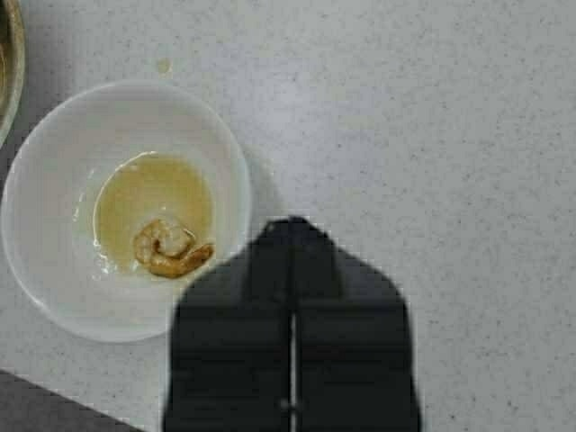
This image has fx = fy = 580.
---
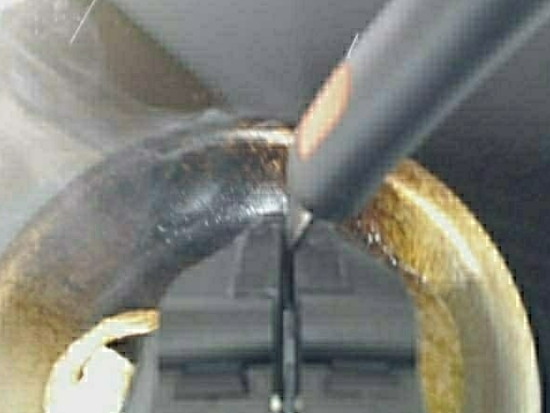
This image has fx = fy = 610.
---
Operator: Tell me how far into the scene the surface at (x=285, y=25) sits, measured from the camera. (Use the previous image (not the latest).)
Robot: 37.9 cm.
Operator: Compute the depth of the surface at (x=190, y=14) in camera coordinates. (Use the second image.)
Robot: 29.7 cm.
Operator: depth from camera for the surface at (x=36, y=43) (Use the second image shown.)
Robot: About 35.7 cm.
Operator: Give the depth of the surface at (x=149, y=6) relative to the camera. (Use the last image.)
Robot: Maybe 31.5 cm.
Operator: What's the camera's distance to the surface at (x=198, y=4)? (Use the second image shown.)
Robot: Estimated at 29.6 cm.
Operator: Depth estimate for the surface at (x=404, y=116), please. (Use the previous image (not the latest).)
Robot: Depth: 35.5 cm.
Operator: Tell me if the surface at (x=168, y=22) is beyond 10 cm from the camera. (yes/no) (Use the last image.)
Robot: yes
